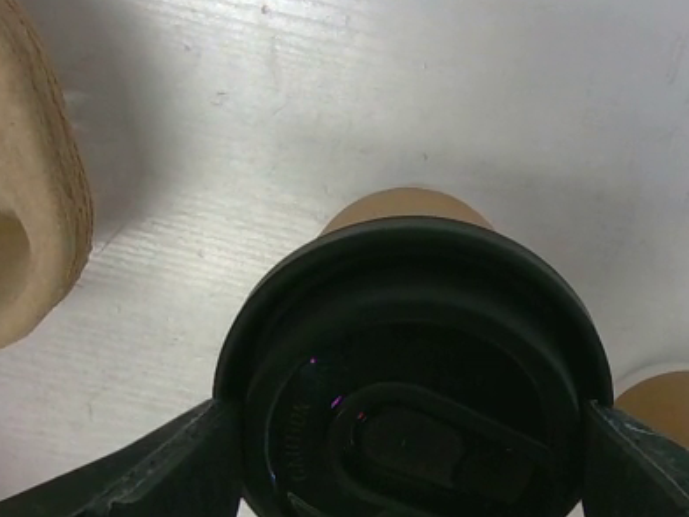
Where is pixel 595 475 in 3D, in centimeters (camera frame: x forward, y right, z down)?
(12.2, 4.6, 4.0)

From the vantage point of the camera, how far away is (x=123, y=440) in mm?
267

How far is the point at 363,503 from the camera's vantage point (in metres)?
0.140

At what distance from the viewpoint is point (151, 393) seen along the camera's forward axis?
258mm

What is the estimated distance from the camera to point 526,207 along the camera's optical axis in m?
0.225

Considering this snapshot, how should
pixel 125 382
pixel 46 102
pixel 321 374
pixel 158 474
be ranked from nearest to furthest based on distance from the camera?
pixel 158 474
pixel 321 374
pixel 46 102
pixel 125 382

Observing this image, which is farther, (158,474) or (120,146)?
(120,146)

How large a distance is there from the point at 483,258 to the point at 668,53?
0.398ft

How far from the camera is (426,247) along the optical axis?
13.1 centimetres

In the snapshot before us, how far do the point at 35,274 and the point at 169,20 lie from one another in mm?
85

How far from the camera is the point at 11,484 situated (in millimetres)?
278

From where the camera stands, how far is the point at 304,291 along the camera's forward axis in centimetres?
13.4

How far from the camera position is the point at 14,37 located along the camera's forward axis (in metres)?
0.166

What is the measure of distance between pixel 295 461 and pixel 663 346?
16.1 centimetres

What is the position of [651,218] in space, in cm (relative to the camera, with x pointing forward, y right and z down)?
(22.3, 10.3, -1.4)

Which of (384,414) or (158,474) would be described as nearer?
(158,474)

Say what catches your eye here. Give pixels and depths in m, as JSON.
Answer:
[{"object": "black lid", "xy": [412, 398], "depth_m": 0.131}]

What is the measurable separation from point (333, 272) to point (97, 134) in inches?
4.94
